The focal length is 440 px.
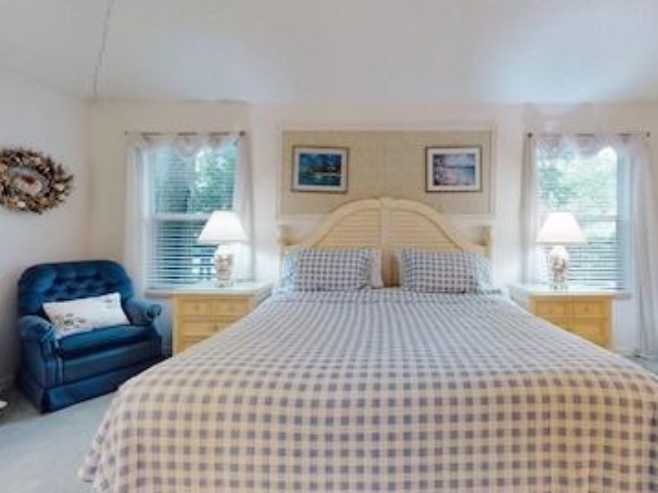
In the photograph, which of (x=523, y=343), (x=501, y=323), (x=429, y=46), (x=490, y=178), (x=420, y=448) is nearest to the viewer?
(x=420, y=448)

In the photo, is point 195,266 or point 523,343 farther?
point 195,266

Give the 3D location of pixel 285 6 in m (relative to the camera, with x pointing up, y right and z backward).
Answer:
(1.52, -0.25, -2.73)

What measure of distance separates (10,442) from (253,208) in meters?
2.20

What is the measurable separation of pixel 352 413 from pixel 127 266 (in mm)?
3299

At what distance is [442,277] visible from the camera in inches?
126

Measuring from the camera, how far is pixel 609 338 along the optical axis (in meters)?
3.09

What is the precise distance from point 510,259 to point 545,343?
2.18 m

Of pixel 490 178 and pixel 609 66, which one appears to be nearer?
pixel 609 66

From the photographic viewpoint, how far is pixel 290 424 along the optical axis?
1399 millimetres

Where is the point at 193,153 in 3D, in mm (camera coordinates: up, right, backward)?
(839, -1140, -4013)

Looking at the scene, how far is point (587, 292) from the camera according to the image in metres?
3.12

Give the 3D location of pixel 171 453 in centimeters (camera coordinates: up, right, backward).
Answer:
(-63, -46, -145)

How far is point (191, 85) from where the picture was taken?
12.2 feet

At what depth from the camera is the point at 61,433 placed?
2.79 meters

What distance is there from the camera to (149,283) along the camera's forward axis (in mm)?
4228

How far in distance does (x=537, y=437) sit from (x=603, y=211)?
3.12m

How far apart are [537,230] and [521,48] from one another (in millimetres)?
1546

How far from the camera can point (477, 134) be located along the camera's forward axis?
3659mm

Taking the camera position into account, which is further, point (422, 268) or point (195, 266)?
point (195, 266)

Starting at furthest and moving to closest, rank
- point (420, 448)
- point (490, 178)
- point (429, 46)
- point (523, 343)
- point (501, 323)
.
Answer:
point (490, 178)
point (429, 46)
point (501, 323)
point (523, 343)
point (420, 448)

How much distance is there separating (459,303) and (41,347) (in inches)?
105

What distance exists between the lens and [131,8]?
2839 millimetres
